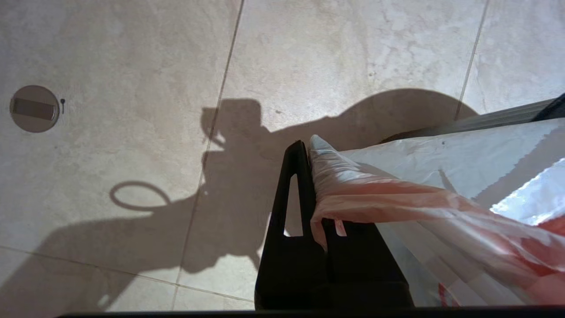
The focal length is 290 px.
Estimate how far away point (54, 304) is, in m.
0.374
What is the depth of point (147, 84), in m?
0.362
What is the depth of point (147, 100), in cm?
36.3
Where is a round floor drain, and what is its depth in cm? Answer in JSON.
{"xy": [34, 105], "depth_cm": 35.7}
